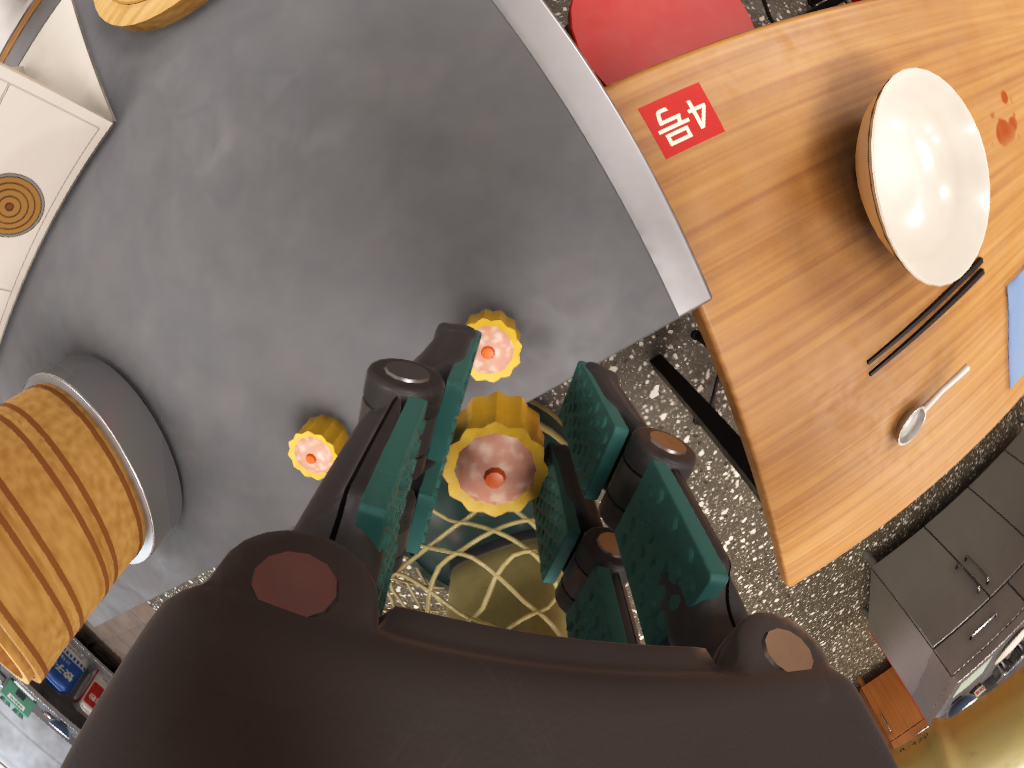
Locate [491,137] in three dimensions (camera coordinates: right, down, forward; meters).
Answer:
(-0.011, -0.134, 0.217)

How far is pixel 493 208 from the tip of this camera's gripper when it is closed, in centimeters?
15.4

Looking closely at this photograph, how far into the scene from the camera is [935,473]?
16.56 inches

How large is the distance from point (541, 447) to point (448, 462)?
1.14 inches

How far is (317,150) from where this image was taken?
0.216 m

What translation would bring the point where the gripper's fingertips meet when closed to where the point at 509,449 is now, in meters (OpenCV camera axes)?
(0.001, 0.002, 0.004)

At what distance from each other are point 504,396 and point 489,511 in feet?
0.127

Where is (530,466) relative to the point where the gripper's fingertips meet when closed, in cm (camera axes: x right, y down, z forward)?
(0.7, 0.8, 0.8)

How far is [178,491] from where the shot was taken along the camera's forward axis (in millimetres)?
294

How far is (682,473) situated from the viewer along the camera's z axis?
8.7cm

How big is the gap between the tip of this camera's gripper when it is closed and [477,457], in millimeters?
11

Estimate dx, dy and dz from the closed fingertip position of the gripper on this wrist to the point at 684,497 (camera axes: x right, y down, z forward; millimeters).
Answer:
(32, 3, -54)

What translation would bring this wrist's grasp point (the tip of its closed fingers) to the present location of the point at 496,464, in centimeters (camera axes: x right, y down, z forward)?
(-0.3, 0.7, 0.5)

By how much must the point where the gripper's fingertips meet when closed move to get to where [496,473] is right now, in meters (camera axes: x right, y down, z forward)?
(-0.003, 0.010, 0.004)

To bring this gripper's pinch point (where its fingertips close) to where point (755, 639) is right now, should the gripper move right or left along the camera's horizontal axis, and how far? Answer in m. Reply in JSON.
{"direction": "right", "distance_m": 0.031}

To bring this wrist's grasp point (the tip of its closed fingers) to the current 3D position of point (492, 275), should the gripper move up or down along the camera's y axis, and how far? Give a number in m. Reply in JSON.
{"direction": "up", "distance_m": 0.078}

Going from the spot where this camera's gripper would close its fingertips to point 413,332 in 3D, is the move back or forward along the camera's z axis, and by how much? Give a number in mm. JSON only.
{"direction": "forward", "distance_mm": 130}

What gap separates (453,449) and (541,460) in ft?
0.089

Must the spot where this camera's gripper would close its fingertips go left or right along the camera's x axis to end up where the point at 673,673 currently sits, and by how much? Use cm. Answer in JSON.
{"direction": "right", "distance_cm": 1.8}

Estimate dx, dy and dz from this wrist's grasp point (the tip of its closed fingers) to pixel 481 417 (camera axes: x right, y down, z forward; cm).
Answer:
(-0.8, -0.6, 1.3)
